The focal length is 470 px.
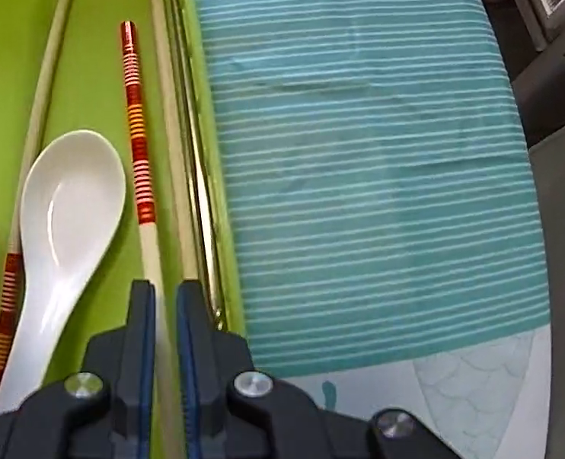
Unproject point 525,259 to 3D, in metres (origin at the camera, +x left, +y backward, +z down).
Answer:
(-0.102, -0.175, 0.015)

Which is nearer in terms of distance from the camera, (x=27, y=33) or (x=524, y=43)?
(x=27, y=33)

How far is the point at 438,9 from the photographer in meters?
0.19

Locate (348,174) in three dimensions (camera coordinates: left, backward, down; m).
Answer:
(-0.025, -0.175, -0.020)

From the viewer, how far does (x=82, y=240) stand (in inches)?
6.12

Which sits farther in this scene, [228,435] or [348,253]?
[348,253]

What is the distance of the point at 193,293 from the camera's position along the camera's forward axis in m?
0.11

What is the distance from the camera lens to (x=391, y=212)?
17.4 cm

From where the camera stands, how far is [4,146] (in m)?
0.17

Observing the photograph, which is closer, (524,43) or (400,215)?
(400,215)

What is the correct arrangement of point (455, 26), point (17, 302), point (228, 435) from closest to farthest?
point (228, 435) → point (17, 302) → point (455, 26)

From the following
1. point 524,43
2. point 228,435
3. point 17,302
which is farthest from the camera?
point 524,43

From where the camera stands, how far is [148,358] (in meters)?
0.09

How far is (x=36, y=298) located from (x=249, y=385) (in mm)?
99

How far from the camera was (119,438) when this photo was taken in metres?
0.07

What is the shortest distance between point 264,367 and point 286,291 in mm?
29

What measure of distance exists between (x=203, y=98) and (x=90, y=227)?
67 mm

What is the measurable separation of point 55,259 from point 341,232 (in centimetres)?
10.4

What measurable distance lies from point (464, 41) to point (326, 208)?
0.330 feet

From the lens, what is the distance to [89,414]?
0.237ft

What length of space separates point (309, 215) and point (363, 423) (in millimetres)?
100

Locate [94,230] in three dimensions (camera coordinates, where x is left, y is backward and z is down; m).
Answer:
(0.066, -0.156, 0.001)

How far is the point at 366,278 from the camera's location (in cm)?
17.0
